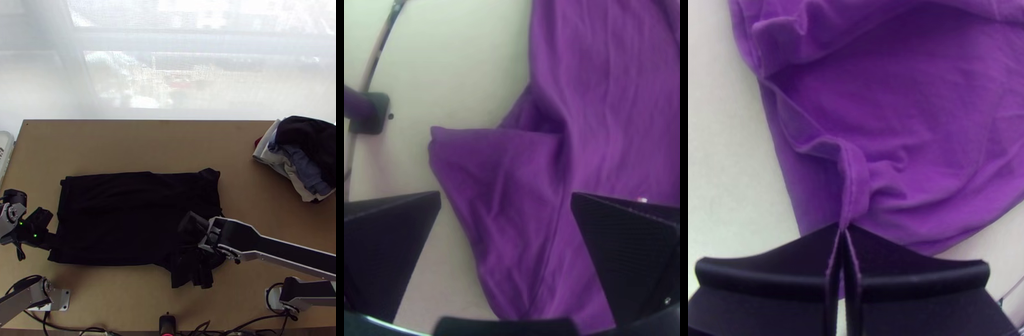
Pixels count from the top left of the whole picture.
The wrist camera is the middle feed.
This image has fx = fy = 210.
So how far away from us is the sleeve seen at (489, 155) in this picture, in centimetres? 14.3
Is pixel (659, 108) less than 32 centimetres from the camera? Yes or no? Yes.
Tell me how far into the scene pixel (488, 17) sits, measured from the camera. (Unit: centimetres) 19.0
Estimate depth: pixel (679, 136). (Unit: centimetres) 17.3
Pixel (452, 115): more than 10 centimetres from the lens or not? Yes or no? Yes.
